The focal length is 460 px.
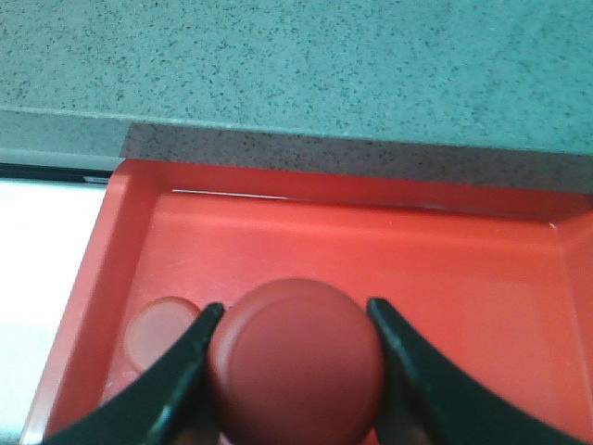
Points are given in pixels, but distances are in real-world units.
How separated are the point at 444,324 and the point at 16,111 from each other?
284 millimetres

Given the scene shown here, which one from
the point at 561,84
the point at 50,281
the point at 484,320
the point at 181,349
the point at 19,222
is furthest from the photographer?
the point at 19,222

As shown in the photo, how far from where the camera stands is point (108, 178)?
0.343m

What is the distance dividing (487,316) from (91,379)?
0.244 m

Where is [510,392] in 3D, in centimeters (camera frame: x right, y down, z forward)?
(12.7, 10.6, 27.0)

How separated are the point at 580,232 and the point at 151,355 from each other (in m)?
0.266

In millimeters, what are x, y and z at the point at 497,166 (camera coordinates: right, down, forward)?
(114, -25, 256)

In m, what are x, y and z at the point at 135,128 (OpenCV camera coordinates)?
(-0.090, -0.048, 0.263)

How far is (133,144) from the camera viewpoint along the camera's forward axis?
27.8 cm

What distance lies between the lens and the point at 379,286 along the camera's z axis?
30.1 centimetres

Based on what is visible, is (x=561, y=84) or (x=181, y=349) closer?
(x=181, y=349)

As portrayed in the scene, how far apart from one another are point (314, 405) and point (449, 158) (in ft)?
0.660

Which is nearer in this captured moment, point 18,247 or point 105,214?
point 105,214

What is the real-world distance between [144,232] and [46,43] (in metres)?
0.133

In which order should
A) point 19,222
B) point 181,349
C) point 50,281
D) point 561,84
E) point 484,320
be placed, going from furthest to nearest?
point 19,222 > point 50,281 > point 484,320 > point 561,84 > point 181,349

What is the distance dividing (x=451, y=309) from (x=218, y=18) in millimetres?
238

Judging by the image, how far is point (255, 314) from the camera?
0.091 metres

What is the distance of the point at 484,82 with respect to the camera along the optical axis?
0.266 metres

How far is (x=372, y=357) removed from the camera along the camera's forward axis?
90 mm

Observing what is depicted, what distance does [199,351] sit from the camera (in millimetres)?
90

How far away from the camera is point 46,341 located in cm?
29.2

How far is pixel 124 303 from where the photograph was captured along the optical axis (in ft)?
0.980
